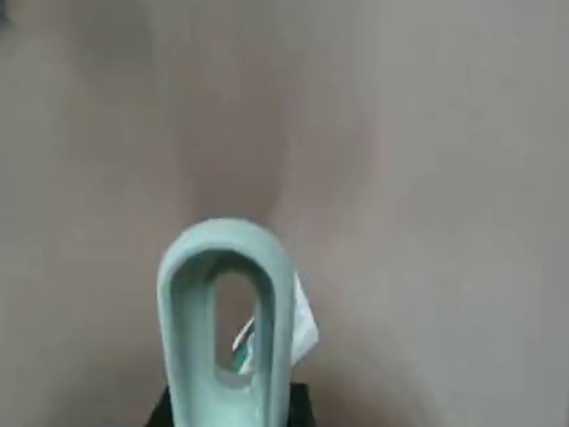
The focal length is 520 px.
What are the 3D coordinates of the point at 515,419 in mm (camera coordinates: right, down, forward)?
(111, 99, 248)

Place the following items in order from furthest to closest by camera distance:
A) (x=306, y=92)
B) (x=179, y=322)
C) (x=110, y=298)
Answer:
(x=110, y=298) > (x=306, y=92) > (x=179, y=322)

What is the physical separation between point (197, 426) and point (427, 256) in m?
0.136

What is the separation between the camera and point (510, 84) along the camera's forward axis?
22.5 cm

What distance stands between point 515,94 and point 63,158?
20.6 centimetres

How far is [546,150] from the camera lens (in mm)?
228

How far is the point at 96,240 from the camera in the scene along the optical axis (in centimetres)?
25.3

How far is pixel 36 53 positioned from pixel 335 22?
137 mm

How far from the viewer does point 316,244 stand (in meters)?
0.243

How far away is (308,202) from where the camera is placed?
0.241 m

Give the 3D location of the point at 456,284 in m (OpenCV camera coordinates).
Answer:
(0.079, 0.033, 0.241)

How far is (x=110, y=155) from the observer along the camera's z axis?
24.6 centimetres

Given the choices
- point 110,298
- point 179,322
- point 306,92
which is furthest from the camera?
point 110,298

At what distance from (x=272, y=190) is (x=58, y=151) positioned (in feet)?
0.342

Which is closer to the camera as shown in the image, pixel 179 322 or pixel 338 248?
pixel 179 322

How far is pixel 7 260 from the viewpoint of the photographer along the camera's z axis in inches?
10.19

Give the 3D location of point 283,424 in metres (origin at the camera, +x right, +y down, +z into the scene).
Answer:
(0.000, 0.059, 0.142)

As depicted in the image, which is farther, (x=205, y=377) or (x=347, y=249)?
(x=347, y=249)

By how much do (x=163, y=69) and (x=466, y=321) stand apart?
0.181 m

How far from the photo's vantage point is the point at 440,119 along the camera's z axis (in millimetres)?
230

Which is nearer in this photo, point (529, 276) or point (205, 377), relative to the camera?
point (205, 377)

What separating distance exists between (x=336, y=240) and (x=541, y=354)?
0.359 feet

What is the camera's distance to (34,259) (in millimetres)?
257
